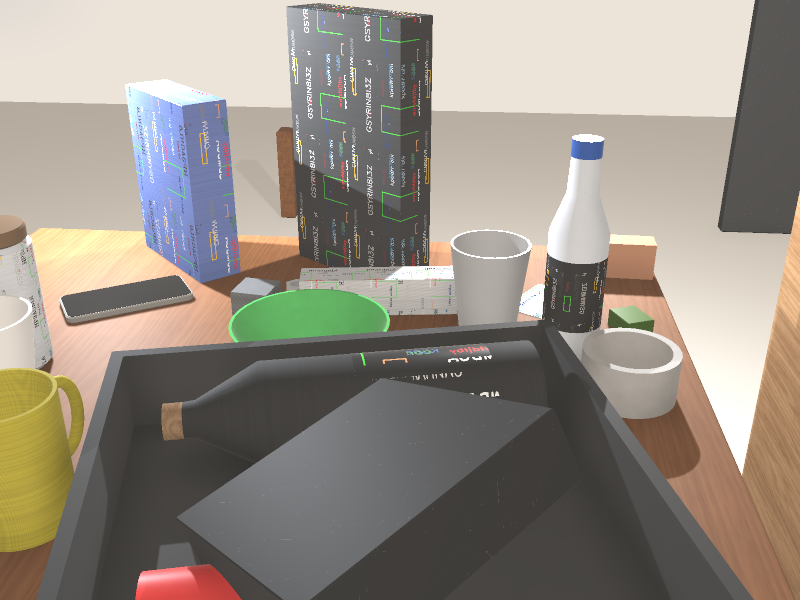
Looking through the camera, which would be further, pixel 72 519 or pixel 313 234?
pixel 313 234

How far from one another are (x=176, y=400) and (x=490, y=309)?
0.33 m

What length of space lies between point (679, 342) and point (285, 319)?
42.8 cm

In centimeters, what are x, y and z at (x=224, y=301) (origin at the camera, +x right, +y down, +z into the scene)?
(-21.0, 0.2, 102.4)

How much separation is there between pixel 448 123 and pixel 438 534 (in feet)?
15.51

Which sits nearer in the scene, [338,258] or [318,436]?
[318,436]

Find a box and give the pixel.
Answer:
(385, 497)

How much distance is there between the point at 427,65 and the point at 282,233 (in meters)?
2.42

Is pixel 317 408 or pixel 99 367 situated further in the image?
pixel 99 367

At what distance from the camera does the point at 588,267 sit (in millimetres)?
830

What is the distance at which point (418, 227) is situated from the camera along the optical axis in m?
1.03

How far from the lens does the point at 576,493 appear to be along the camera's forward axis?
685mm

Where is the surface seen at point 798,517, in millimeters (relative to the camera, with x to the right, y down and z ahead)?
(509, 278, 1092)

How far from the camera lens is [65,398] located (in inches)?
32.39

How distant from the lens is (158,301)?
3.302 ft

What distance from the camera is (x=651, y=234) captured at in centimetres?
331.5

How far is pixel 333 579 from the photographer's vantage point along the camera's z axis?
15.42 inches

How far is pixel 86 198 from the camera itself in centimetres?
372.5
